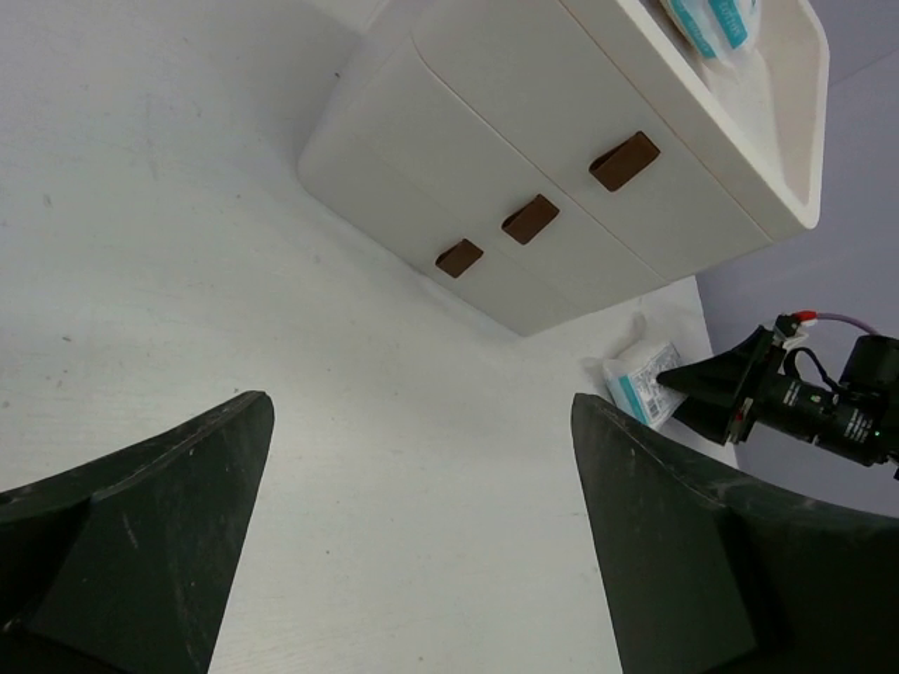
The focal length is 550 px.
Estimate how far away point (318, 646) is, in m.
0.333
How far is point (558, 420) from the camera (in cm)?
52.9
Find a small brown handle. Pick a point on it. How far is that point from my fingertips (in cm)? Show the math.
Where the fingertips would meet: pixel (419, 404), depth ≈ 14.9 cm
Small brown handle: pixel (622, 162), depth ≈ 32.4 cm
Forward = object depth - fingertip depth = 32.4 - 14.9 = 17.5 cm
Right of the fingertips ≈ 11.4 cm
Down from the fingertips ≈ -12.3 cm
Total distance = sqrt(forward^2 + right^2 + down^2) = sqrt(17.5^2 + 11.4^2 + (-12.3)^2) = 24.2 cm
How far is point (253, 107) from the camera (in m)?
0.412
